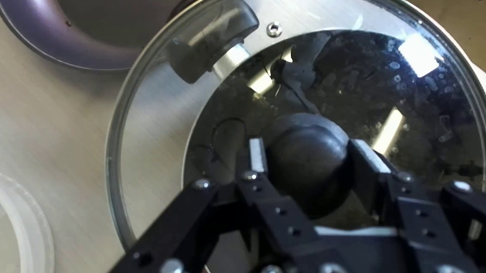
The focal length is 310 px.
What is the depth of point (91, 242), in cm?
37.0
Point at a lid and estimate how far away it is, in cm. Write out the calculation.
Location: (310, 44)
Edges: (111, 122), (474, 75)
Size in pixels = √((474 − 111)² + (122 − 75)²) = 366 px
Actual size ≈ 22.9 cm
Depth = focal length × actual size ÷ size in pixels = 310 × 22.9 ÷ 366 = 19.4 cm
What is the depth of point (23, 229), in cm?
31.8
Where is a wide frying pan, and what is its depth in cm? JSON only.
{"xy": [85, 17], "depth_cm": 38.4}
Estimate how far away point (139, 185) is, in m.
0.365
